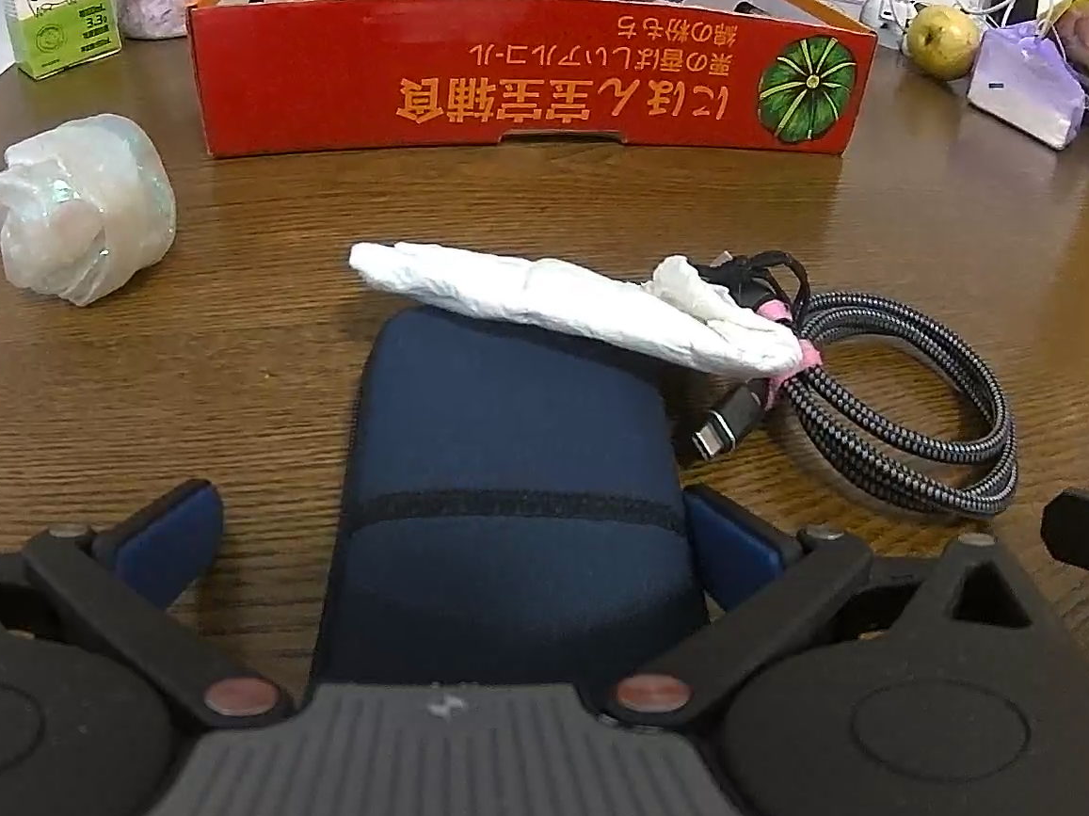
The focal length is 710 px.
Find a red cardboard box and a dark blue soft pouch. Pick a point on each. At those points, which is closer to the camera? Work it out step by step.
Red cardboard box: pixel (319, 41), depth ~ 26.5 cm
Dark blue soft pouch: pixel (518, 525), depth ~ 12.0 cm
Depths: 12.0 < 26.5
Closer: dark blue soft pouch
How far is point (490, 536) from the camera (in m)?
0.119
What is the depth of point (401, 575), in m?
0.114
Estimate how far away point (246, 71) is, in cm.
26.9
